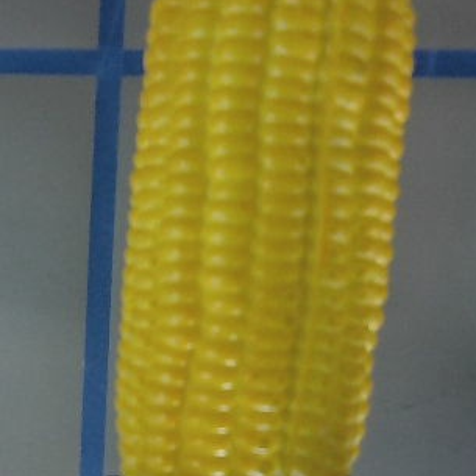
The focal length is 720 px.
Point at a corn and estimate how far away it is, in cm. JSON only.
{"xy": [278, 55], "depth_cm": 12.8}
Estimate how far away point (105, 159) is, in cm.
27.0
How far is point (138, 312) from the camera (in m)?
0.142
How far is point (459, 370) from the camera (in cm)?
25.2
